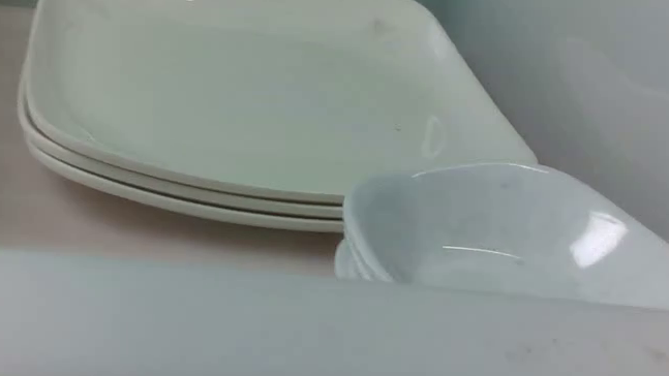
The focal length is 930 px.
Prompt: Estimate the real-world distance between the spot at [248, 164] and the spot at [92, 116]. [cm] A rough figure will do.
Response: 8

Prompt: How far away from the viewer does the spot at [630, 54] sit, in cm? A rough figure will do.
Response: 42

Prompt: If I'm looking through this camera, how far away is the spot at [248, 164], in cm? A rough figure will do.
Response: 44

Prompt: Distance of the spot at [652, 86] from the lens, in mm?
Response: 403

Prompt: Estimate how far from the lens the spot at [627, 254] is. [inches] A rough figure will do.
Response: 14

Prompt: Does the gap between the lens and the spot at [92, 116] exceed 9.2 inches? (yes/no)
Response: Yes

